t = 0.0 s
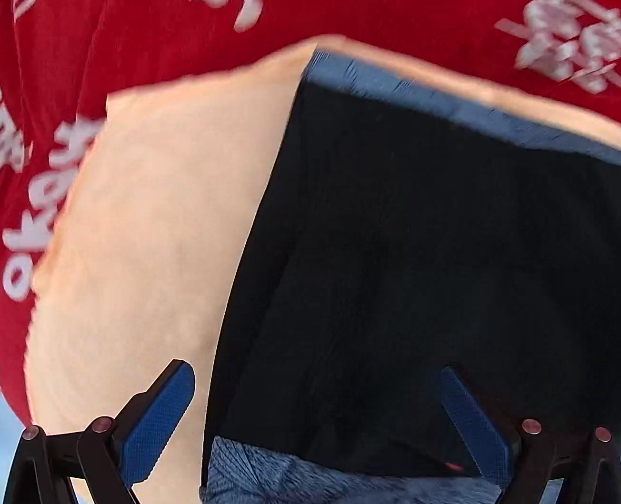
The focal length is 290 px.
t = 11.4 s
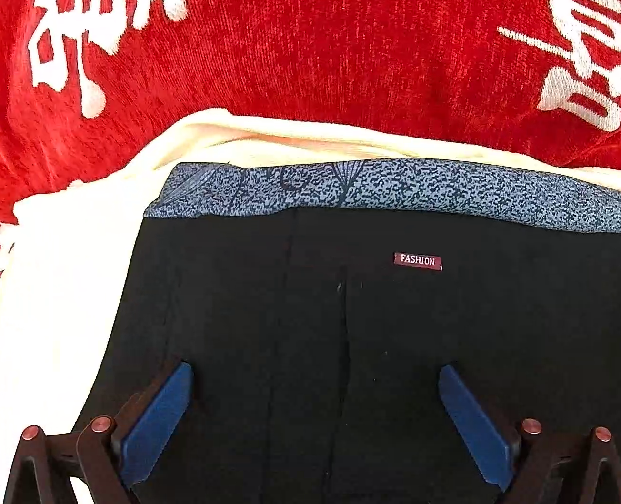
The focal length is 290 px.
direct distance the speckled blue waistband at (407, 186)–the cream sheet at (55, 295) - 26.8 cm
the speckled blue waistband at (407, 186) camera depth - 14.8 cm
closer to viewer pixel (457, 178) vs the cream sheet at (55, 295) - pixel (457, 178)
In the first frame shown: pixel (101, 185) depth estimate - 24.7 cm
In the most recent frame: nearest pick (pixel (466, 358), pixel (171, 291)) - pixel (466, 358)
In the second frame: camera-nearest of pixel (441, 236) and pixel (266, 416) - pixel (266, 416)
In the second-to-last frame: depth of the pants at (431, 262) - 16.1 cm
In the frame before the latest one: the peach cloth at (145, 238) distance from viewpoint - 21.5 cm
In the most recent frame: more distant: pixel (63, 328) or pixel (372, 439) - pixel (63, 328)
